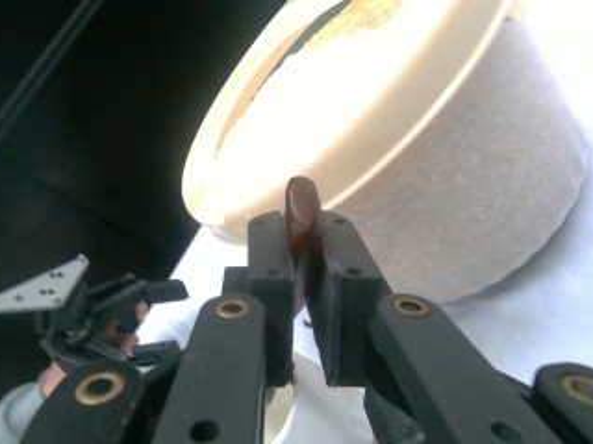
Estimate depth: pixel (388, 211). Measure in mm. 168 mm
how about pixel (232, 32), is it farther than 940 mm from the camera Yes
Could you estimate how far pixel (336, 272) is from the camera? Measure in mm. 79 mm
